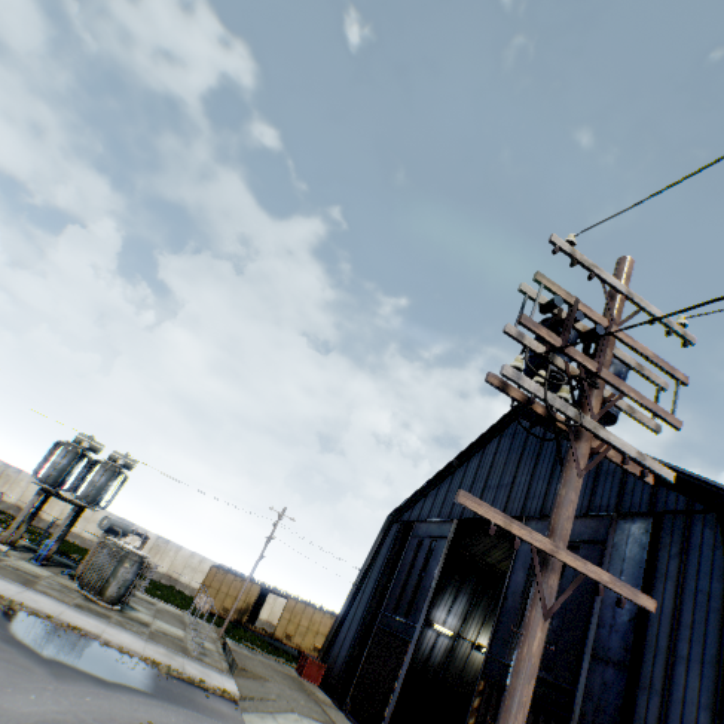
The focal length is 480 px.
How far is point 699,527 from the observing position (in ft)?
41.9

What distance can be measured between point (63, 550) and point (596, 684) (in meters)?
38.6

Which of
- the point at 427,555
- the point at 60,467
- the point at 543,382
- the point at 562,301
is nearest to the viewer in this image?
the point at 543,382

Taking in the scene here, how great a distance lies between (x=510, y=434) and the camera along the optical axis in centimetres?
2462

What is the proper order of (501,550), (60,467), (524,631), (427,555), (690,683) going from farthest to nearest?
(501,550) → (60,467) → (427,555) → (690,683) → (524,631)

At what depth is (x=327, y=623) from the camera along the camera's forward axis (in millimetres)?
39451

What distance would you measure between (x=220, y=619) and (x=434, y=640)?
59.4 feet

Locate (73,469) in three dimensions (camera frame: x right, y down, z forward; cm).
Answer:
(-1798, 687, 3016)

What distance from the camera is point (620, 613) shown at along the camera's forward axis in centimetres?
1342

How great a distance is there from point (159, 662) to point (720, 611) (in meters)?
20.3

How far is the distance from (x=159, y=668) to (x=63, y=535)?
48.4 feet

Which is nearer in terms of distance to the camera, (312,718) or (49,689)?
(49,689)

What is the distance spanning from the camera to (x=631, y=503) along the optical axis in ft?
50.2

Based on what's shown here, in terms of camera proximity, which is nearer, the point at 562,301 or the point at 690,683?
the point at 562,301

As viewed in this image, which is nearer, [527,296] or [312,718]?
[527,296]

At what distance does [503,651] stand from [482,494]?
27.3ft

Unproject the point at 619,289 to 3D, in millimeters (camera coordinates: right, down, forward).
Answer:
(3144, -858, 5724)

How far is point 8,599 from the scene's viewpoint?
61.4ft

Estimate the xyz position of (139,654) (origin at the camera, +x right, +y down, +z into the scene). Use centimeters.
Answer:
(-920, 1226, 1956)

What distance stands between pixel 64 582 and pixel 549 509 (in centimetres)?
2566

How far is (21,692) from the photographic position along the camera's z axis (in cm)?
1216

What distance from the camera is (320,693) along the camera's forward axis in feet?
84.3

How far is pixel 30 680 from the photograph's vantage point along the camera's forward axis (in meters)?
13.1
